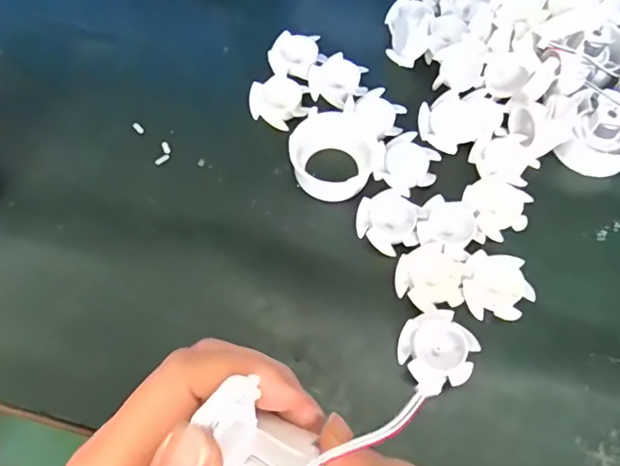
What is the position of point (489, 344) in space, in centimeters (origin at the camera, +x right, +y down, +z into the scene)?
(10.1, 6.2, 29.3)

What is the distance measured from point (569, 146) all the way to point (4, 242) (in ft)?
1.181

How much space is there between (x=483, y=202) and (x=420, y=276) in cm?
6.6

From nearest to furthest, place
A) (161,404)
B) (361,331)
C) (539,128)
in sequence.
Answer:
1. (161,404)
2. (361,331)
3. (539,128)

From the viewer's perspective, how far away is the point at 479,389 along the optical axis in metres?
0.282

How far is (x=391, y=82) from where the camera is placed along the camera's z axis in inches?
14.38

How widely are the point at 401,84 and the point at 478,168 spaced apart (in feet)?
0.266

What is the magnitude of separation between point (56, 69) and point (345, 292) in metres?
0.265

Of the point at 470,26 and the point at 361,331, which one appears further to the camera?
the point at 470,26

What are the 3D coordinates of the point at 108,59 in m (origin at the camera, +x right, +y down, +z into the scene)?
(-0.150, -0.129, 0.389)

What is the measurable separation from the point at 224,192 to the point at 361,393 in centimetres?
14.8

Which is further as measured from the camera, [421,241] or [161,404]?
[421,241]

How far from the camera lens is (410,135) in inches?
13.54

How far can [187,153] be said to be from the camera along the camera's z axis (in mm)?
347

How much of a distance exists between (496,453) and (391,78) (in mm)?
245

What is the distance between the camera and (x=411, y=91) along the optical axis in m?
0.363

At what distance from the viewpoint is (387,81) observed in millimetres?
366

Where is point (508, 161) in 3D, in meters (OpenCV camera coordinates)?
(0.129, -0.046, 0.340)

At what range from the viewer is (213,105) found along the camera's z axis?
36.7cm

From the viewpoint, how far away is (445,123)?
1.145 feet

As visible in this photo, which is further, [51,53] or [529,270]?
[51,53]

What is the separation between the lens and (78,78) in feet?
1.233

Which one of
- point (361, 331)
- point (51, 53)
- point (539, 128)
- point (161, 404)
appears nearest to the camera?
point (161, 404)
